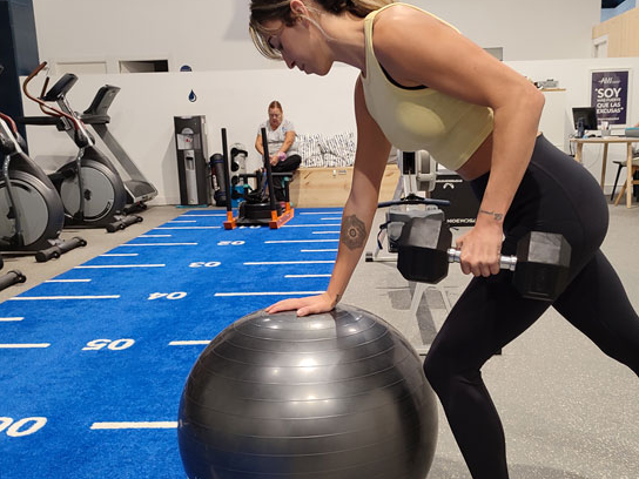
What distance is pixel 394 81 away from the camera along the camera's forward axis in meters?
1.20

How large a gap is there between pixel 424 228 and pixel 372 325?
36 centimetres

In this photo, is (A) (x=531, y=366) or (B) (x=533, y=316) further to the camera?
(A) (x=531, y=366)

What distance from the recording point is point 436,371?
51.7 inches

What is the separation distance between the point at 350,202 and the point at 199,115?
22.1ft

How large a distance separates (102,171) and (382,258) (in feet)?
10.7

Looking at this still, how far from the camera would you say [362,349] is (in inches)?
56.7

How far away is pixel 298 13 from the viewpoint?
1247 millimetres

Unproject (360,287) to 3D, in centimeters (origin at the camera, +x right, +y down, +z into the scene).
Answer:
(26, 30, 411)

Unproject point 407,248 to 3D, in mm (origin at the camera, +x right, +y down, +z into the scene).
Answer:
(176, 18, 1278)

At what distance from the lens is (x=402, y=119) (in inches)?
48.5

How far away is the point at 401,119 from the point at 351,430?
2.10ft

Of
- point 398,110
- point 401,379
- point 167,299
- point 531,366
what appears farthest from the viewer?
point 167,299

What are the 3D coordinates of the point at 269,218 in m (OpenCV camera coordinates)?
(-0.50, -0.21, 6.62)

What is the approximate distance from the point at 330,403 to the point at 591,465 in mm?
1016

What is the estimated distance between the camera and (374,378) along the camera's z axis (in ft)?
4.60

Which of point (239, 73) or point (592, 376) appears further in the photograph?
point (239, 73)

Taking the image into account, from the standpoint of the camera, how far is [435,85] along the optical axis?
113 cm

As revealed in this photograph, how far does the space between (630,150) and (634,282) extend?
325 centimetres

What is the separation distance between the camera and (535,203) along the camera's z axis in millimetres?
1269

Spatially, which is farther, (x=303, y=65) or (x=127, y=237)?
(x=127, y=237)

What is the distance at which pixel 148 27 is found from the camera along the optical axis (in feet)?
34.1

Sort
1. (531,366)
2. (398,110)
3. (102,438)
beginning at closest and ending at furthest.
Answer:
(398,110), (102,438), (531,366)
